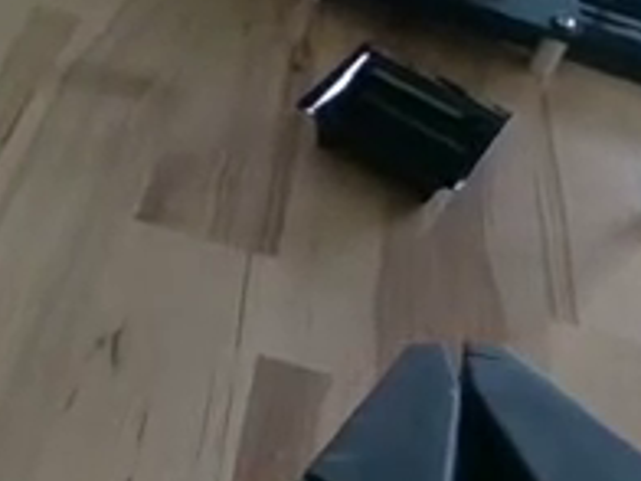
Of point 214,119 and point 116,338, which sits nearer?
point 116,338

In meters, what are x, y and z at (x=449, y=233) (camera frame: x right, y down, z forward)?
(0.044, -0.002, 0.355)

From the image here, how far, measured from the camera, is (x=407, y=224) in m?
0.353

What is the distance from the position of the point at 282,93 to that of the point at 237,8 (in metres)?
0.056

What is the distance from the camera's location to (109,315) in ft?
0.941

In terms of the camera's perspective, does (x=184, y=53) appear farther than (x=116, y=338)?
Yes

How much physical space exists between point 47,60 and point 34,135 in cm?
4.2

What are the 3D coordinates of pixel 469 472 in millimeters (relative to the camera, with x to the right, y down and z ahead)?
(12, 19, 87)

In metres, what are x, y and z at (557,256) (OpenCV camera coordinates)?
(0.082, 0.005, 0.363)

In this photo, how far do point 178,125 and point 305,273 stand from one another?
0.074 m

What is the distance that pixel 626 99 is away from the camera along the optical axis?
0.462 m

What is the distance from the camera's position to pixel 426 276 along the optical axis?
0.336 m

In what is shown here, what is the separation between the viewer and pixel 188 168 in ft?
1.119

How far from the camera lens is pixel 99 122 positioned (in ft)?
1.137

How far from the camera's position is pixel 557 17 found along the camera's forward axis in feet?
1.440

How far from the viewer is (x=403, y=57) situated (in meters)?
0.432

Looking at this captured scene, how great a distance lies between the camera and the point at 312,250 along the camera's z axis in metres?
0.330

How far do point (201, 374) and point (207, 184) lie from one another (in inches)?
3.05

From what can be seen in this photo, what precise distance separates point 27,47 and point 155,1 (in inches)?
2.50

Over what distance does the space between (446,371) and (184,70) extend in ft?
0.979
